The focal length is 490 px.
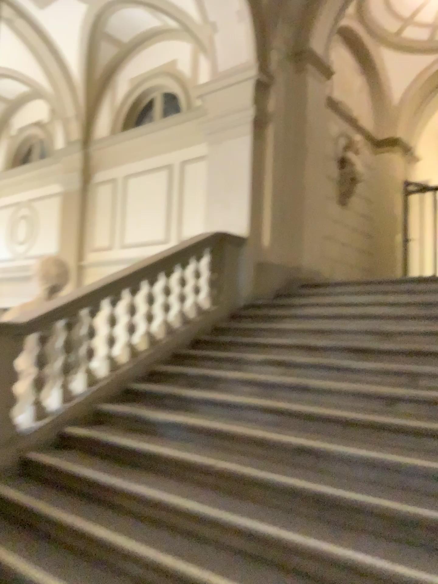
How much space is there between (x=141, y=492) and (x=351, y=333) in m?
2.45

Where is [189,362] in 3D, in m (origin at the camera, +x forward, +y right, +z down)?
(4.76, -0.30, 0.70)

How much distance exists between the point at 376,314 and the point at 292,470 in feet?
7.88

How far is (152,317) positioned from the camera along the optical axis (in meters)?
4.99

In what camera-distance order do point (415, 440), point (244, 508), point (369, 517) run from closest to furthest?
point (369, 517)
point (244, 508)
point (415, 440)

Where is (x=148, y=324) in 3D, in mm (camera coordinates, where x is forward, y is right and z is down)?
(4941, -717, 337)

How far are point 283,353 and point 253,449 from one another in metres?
1.40

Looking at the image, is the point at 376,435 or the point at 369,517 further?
the point at 376,435

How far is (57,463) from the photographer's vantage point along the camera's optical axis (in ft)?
10.9

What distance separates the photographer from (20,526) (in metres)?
3.02

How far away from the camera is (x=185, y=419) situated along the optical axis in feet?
11.7

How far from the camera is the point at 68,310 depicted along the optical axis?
4195mm

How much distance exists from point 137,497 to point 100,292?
6.77 feet

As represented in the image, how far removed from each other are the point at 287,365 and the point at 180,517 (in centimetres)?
188

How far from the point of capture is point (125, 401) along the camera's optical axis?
416 centimetres

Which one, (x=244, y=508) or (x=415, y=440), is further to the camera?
(x=415, y=440)

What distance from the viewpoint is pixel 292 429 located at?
10.8ft

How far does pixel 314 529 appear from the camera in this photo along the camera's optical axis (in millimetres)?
2357

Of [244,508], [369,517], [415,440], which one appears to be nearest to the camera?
[369,517]

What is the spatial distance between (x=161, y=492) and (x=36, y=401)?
155 cm

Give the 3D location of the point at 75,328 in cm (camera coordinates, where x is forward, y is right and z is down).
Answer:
(424, -124, 33)

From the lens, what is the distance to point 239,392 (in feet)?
12.7
